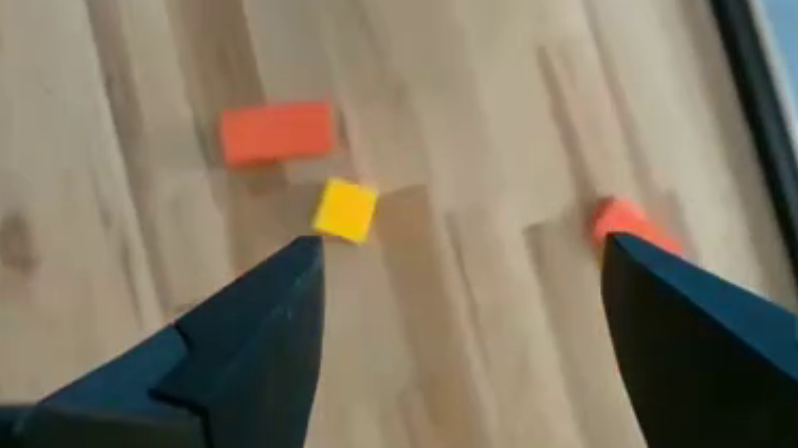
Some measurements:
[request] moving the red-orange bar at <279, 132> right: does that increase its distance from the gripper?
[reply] No
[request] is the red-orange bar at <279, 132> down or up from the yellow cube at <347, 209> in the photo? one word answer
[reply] Up
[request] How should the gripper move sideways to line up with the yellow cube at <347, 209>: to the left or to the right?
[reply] Left
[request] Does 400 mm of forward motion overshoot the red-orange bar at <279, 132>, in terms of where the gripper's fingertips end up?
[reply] Yes
